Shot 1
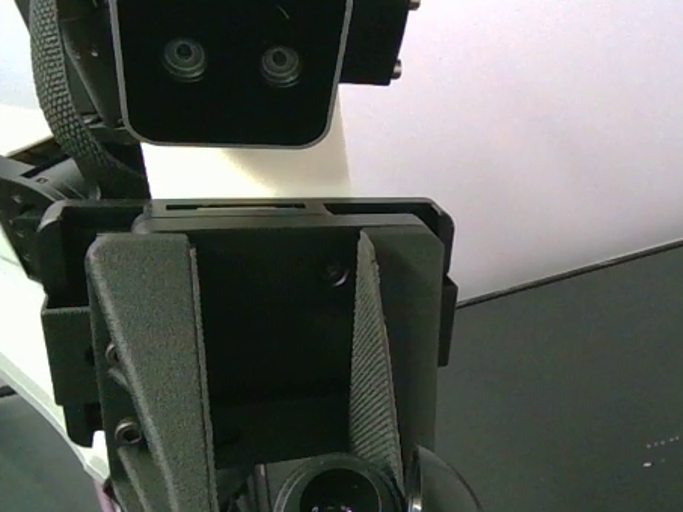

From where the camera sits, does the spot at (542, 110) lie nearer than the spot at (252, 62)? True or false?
false
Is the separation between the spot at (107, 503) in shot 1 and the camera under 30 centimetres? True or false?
false
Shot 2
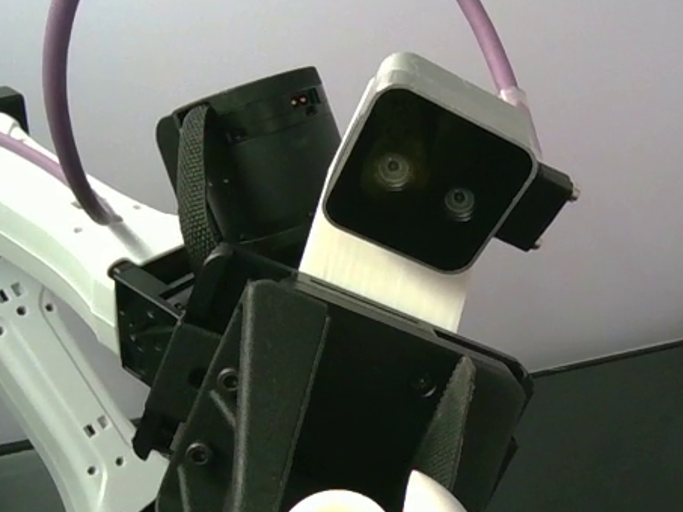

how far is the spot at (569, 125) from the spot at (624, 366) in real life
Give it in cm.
32.3 centimetres
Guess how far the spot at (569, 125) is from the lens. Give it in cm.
75.5 centimetres
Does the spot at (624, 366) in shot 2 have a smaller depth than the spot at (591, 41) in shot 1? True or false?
false
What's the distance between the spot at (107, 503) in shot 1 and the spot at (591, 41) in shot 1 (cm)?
61.8 centimetres
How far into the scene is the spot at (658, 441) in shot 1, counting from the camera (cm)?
51.7 centimetres
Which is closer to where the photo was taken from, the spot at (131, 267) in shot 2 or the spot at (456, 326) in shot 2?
the spot at (456, 326) in shot 2
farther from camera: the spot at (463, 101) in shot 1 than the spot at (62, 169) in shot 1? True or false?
true
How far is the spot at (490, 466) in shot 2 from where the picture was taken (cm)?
14.7 centimetres
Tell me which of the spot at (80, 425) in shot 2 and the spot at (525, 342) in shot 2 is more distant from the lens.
the spot at (525, 342) in shot 2
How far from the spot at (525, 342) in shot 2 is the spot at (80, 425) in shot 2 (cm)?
58.8 centimetres
